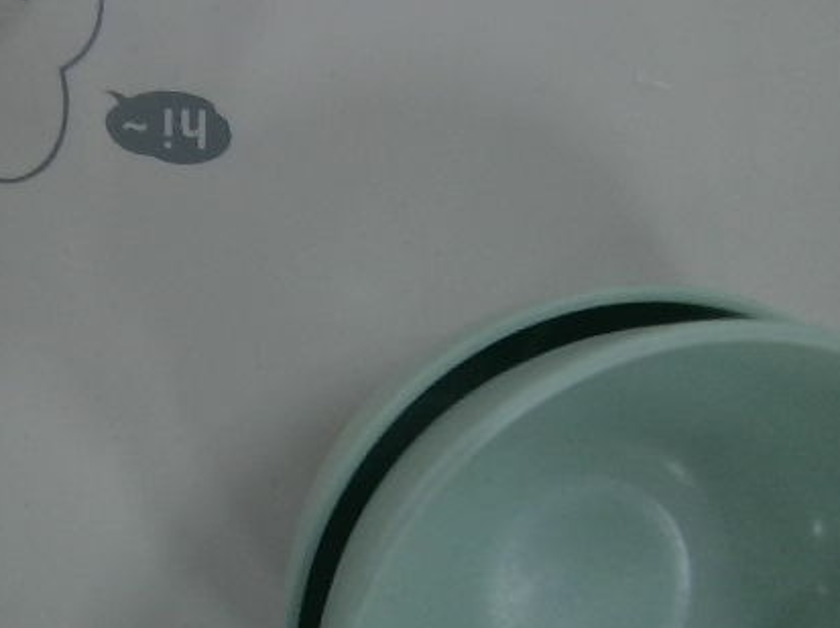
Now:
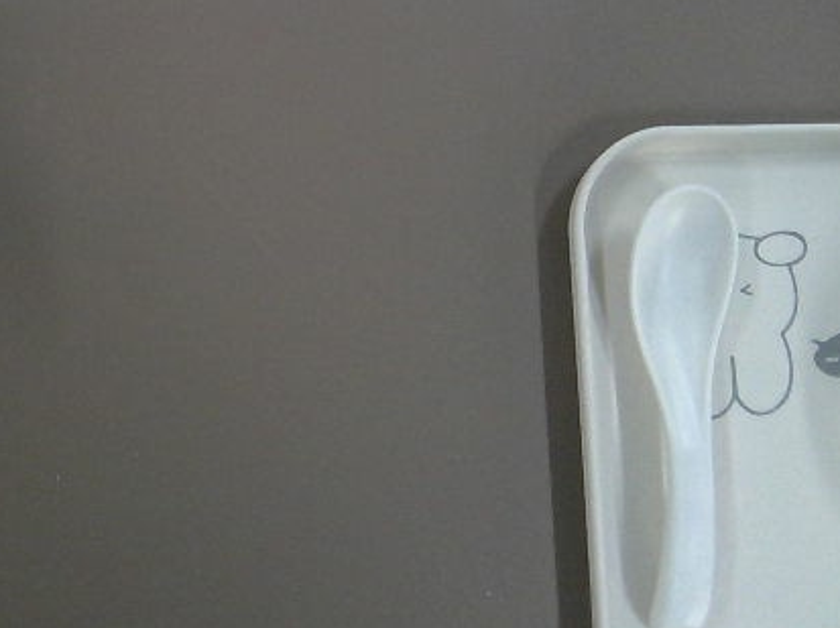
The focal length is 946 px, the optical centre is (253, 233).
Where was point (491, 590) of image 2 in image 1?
out of view
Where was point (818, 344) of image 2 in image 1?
[118, 99]
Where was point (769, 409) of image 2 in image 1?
[13, 177]
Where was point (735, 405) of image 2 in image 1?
out of view
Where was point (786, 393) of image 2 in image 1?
[46, 159]
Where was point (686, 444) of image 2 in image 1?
out of view
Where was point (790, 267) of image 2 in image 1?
out of view
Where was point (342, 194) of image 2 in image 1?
out of view
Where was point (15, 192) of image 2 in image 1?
out of view
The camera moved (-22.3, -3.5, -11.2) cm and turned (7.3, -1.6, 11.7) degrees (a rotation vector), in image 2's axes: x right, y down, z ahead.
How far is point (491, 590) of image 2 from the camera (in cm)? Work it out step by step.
In image 1: out of view, so can't triangulate
Depth ≈ 31.1 cm
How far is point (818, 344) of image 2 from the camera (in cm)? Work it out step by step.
In image 1: (118, 99)
Lens distortion: small
With the camera's turn undone = (118, 99) rotated by (-7.3, 1.6, -11.7) degrees = (134, 247)
Disparity in x = 134 − 818 = -684 px
Pixels from centre = 134 − 253 = -119 px
Depth = (focal length × move right − pixels from centre × move ahead) / disparity = (946 × (-22.3) − (-119) × (-11.2)) / (-684) = (-21095.8 − 1332.8) / (-684) = -22428.6 / (-684) = 32.8 cm
